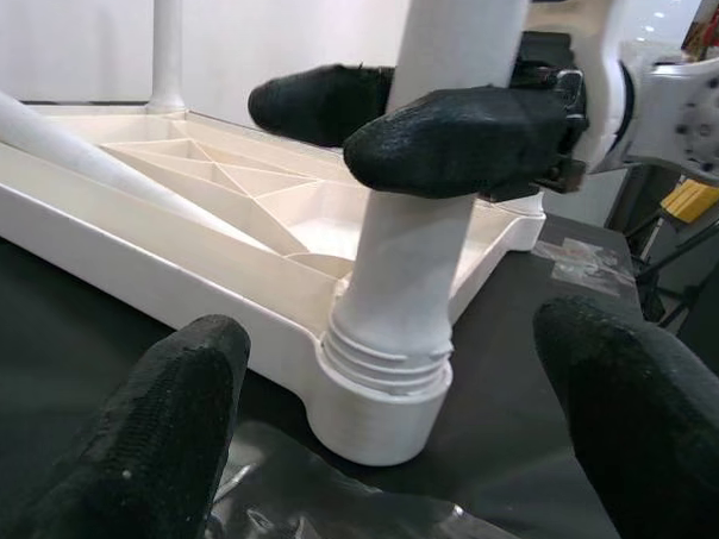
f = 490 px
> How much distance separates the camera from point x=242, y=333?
~0.10 metres
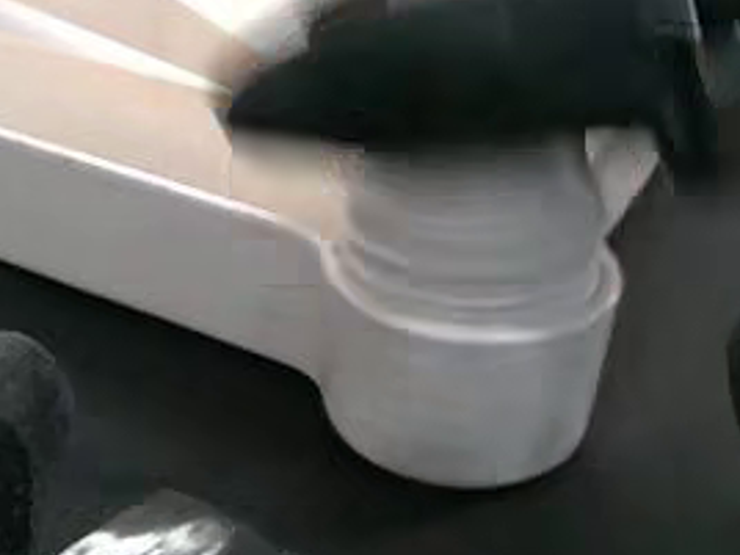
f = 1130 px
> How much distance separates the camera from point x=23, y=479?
~0.09 metres
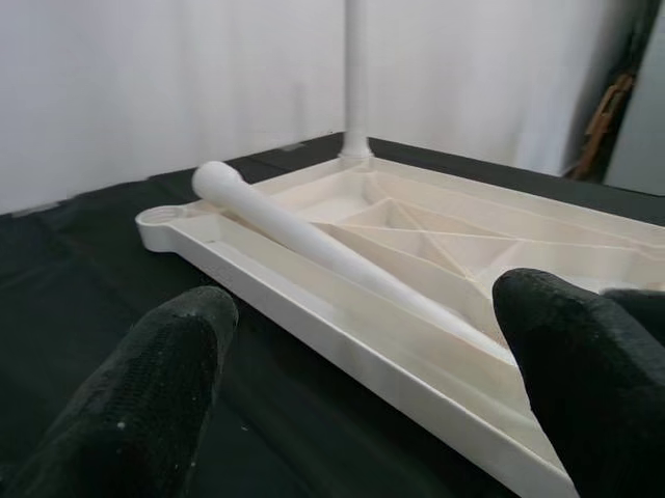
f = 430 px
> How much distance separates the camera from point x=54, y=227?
~0.54 metres
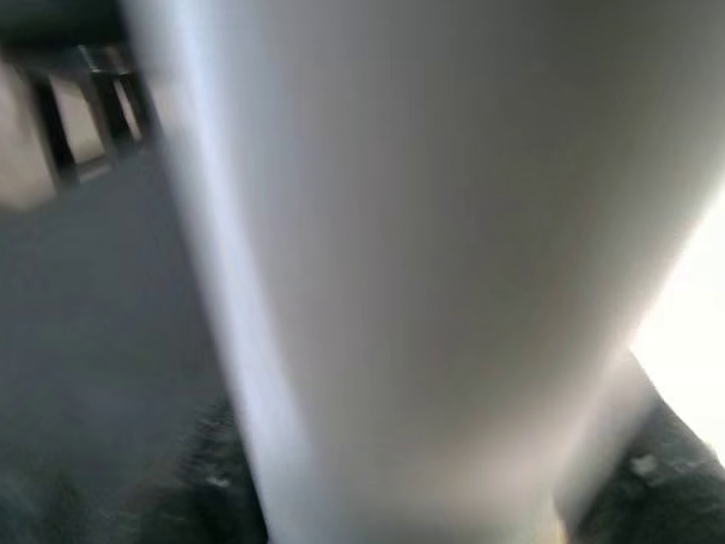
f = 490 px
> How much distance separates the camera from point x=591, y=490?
~0.07 metres
